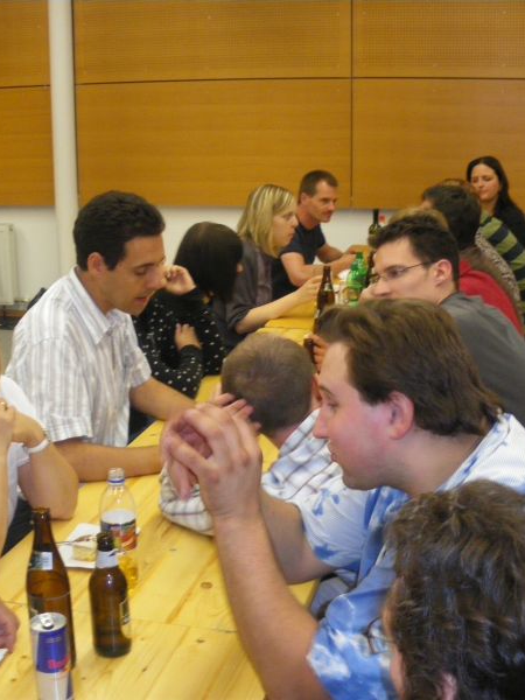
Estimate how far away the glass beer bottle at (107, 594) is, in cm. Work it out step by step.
Edges: (103, 531), (113, 658)
True size ~ 20.2 cm
Apparent size = sqrt((113 - 103)**2 + (658 - 531)**2) = 127 px
Focal length ~ 970 px
Distance = focal length * true size / apparent size = 970 * 20.2 / 127 = 154.3 cm
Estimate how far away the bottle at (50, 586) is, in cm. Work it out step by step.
Edges: (37, 508), (75, 665)
True size ~ 24.8 cm
Apparent size = sqrt((75 - 37)**2 + (665 - 508)**2) = 162 px
Distance = focal length * true size / apparent size = 970 * 24.8 / 162 = 148.5 cm
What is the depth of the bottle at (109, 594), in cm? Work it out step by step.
Edges: (104, 531), (113, 658)
True size ~ 20.2 cm
Apparent size = sqrt((113 - 104)**2 + (658 - 531)**2) = 127 px
Distance = focal length * true size / apparent size = 970 * 20.2 / 127 = 154.3 cm
